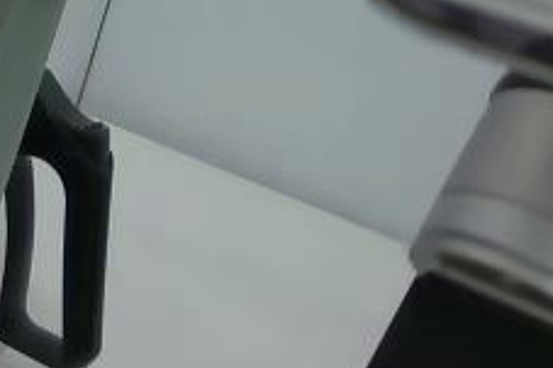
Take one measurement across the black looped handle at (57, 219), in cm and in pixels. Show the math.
Real size ~ 9.8 cm
Opposite edges: (45, 365), (68, 98)
Size in the image = sqrt((68 - 45)**2 + (365 - 98)**2) = 268 px
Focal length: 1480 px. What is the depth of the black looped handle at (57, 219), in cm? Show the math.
Depth = focal length * real size / size in the image = 1480 * 9.8 / 268 = 54.1 cm
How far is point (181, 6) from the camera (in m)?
0.97
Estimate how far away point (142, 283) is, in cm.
70.6
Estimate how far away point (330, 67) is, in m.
0.93
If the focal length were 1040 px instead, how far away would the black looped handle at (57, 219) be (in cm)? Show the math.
Depth = focal length * real size / size in the image = 1040 * 9.8 / 268 = 38.0 cm
